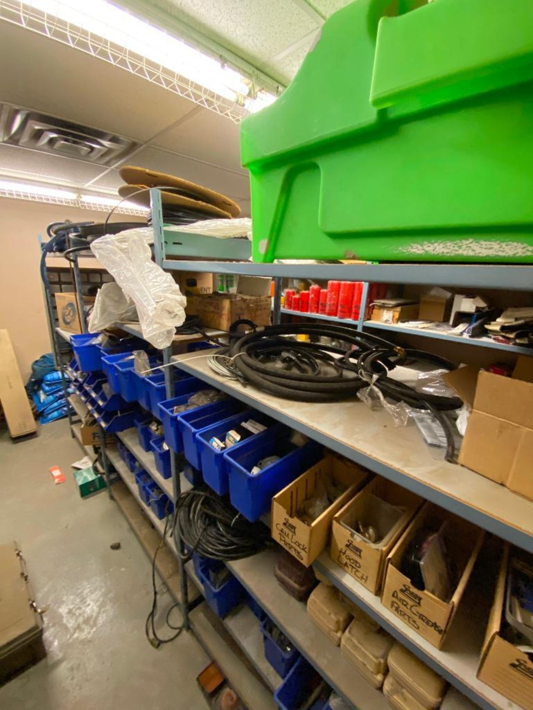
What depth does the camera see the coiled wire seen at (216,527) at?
109cm.

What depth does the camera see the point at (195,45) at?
124cm.

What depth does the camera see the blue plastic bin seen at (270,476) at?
84cm.

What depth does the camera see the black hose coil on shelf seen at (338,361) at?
101cm.

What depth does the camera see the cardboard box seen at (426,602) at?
65cm.

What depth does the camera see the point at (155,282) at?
113cm.

